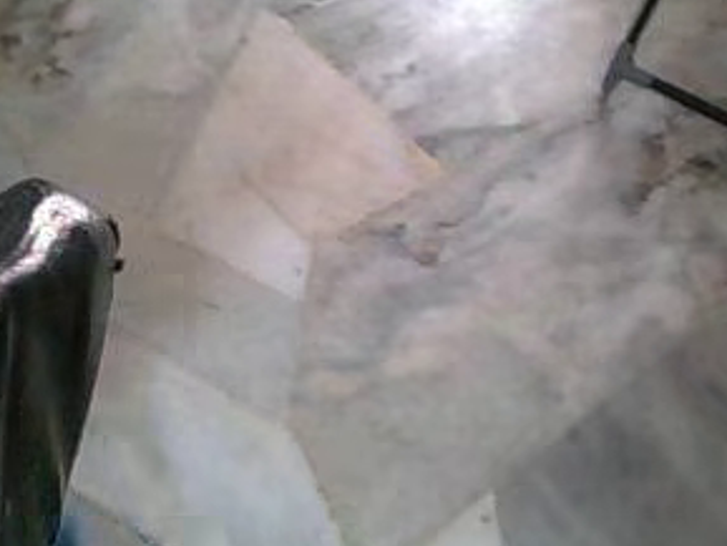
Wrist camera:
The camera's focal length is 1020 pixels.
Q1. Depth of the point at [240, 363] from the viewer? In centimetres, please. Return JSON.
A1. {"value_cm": 90.6}

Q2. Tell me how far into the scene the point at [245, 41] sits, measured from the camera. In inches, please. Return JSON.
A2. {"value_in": 46.0}

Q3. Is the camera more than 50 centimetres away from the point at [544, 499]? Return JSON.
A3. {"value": true}

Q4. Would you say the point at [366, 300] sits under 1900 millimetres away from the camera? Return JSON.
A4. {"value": true}

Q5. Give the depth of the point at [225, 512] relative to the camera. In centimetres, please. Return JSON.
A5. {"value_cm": 82.2}

